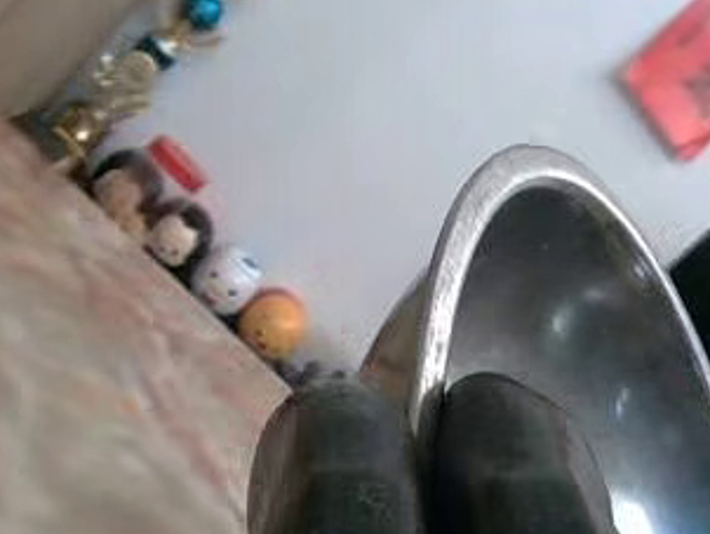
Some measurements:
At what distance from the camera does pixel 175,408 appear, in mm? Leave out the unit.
633
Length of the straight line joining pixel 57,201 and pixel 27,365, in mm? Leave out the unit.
284
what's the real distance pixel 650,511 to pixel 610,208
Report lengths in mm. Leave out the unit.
83
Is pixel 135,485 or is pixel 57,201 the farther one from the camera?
pixel 57,201
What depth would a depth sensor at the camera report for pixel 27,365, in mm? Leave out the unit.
513
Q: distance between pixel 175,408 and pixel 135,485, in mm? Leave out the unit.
134
